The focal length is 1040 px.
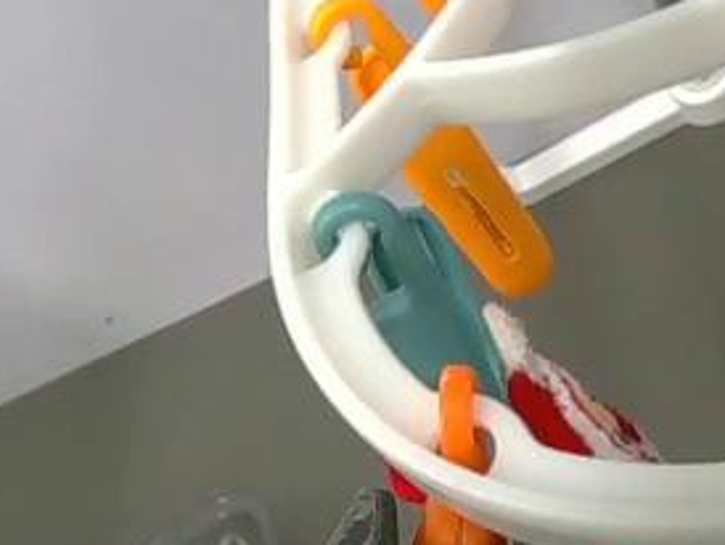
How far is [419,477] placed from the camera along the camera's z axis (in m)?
0.124

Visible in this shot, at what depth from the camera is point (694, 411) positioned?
2.171ft

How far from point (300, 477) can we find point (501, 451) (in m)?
0.716

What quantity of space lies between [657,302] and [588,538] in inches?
25.31

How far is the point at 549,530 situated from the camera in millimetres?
112

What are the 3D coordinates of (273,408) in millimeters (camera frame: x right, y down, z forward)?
(-73, 115, 881)

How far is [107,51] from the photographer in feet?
2.563

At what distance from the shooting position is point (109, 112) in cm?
82.2

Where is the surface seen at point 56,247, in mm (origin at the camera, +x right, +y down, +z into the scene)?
(-259, -20, 930)

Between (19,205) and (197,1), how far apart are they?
25.1 cm

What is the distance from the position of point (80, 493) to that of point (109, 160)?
312 mm

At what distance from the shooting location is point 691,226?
2.448 feet

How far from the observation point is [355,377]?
0.138 metres

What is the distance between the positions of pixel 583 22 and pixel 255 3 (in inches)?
9.32

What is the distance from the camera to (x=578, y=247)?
31.32 inches

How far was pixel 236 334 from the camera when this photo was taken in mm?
964

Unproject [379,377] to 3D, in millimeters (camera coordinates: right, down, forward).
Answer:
(2, 14, 136)
